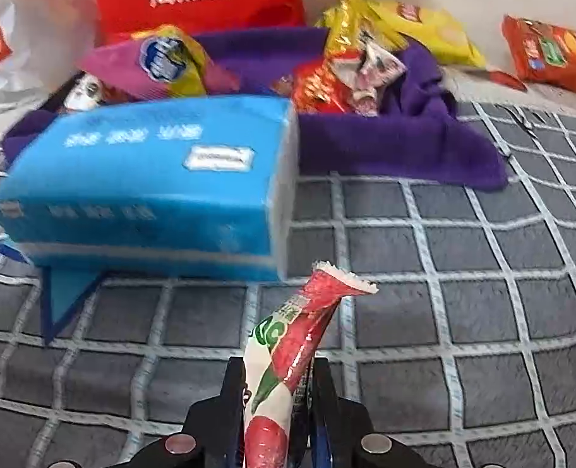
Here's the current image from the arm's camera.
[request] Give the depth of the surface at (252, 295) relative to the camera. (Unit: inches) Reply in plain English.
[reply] Looking through the camera, the surface at (252, 295) is about 7.0 in away.
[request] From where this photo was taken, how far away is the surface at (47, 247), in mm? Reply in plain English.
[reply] The surface at (47, 247) lies at roughly 181 mm from the camera.
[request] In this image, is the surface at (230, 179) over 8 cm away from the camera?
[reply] Yes.
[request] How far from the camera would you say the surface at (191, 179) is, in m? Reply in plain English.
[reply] The estimated depth of the surface at (191, 179) from the camera is 0.152 m.
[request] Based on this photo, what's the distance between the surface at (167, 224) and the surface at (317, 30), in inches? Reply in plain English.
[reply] As the crow flies, the surface at (167, 224) to the surface at (317, 30) is 11.7 in.
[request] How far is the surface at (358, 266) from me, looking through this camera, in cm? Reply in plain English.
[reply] From the lens, the surface at (358, 266) is about 18.7 cm away.
